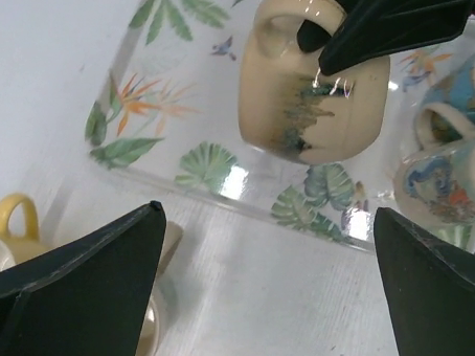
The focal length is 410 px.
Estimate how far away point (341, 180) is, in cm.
46.4
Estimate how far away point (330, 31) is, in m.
0.21
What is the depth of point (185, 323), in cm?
42.8
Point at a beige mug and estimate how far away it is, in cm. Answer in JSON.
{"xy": [301, 115], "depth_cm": 24.1}
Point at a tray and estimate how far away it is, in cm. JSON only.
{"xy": [162, 121], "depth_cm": 46.1}
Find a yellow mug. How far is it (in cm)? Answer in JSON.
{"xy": [25, 246], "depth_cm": 36.4}
